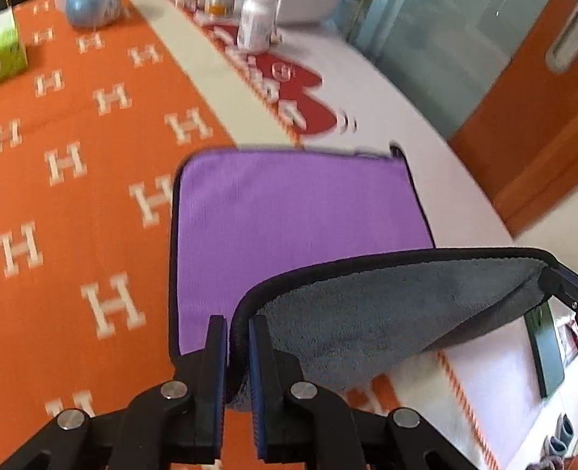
> At which pixel can you see the towel, and how far away, in centimeters?
(298, 211), 33.7cm
> What's the depth of the spot at pixel (258, 92) in this frame (centimeters)?
42.0cm
> If I drew a straight line from the spot at pixel (56, 86) to the spot at pixel (268, 80), how long would it be (centimeters)?
30.5cm
